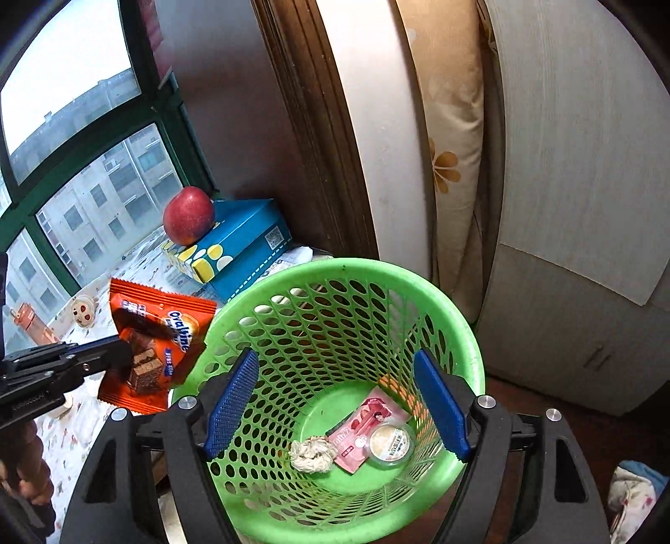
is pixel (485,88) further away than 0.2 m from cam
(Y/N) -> Y
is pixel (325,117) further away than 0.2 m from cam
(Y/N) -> Y
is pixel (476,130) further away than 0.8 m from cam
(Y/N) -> N
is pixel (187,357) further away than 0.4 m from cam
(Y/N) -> N
